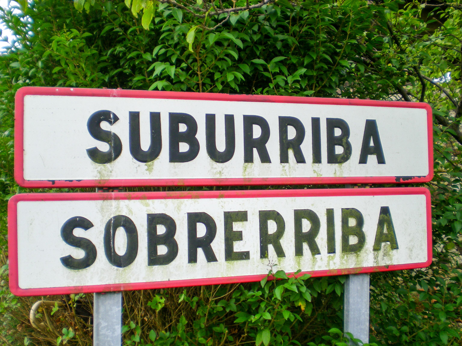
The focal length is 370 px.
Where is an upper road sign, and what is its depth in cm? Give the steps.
Position in the image: (215, 138)
Endpoints: (14, 132), (432, 141)
Apparent size = √((432 − 14)² + (141 − 132)²) = 418 px
Real size ≈ 128.0 cm
Distance = focal length × real size ÷ apparent size = 370 × 128.0 ÷ 418 = 113.3 cm
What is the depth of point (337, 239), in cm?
120.2
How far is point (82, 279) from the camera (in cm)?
102.9
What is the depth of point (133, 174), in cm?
107.6
